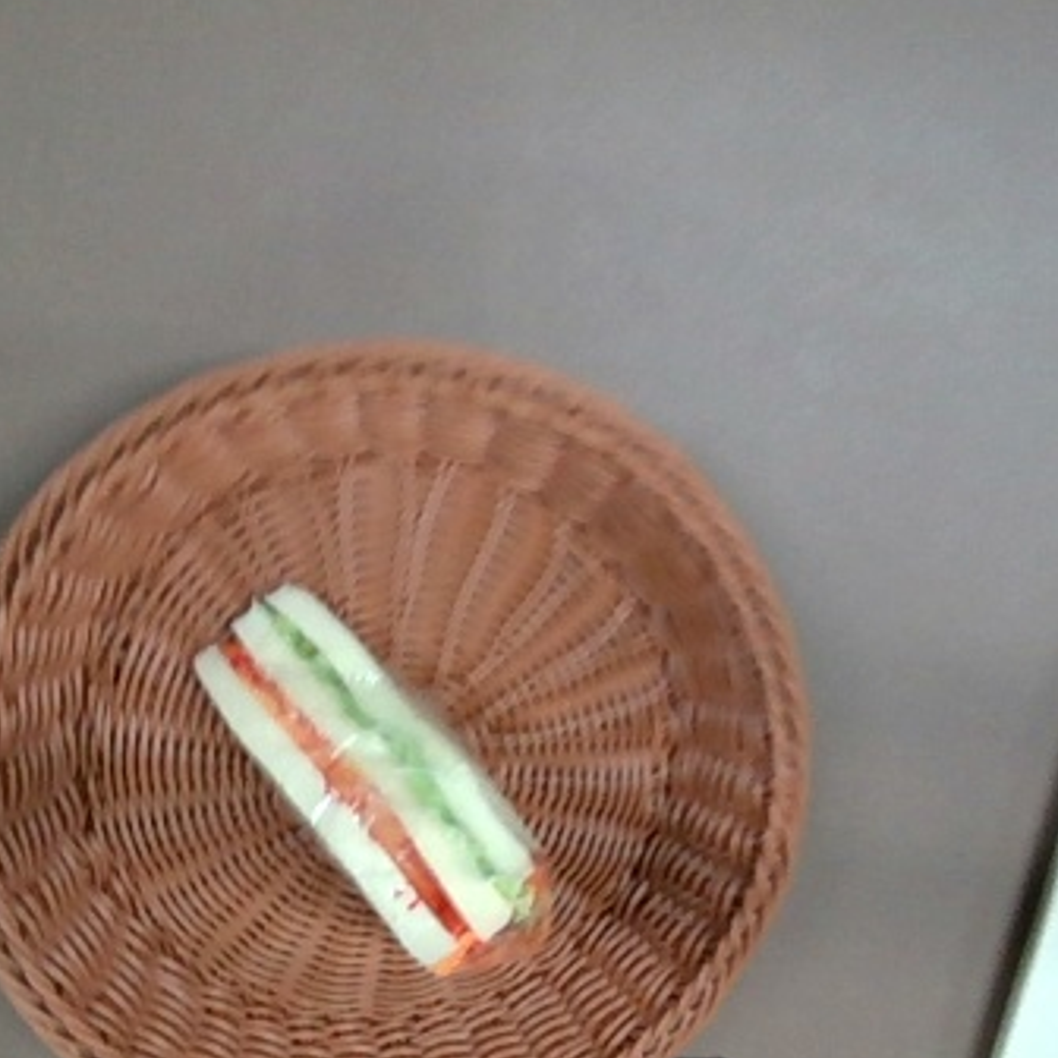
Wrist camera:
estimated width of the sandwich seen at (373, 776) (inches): 2.0
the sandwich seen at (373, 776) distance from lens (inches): 14.8
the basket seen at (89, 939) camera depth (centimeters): 43.7
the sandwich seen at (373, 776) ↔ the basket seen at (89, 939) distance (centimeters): 13.8
